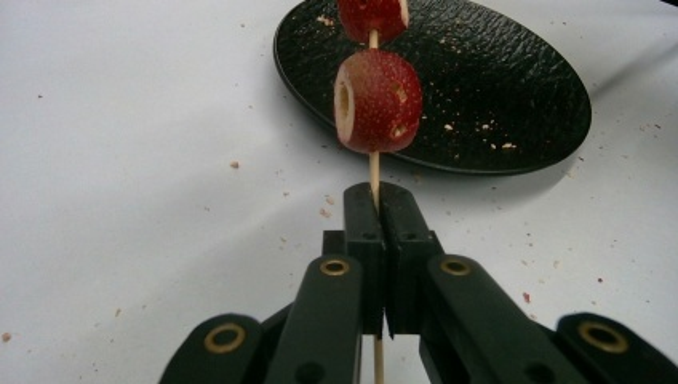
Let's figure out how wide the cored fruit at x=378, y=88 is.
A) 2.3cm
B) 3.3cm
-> A) 2.3cm
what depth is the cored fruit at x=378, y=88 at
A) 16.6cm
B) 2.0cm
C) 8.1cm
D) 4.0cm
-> C) 8.1cm
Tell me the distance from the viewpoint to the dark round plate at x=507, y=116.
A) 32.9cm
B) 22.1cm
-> B) 22.1cm
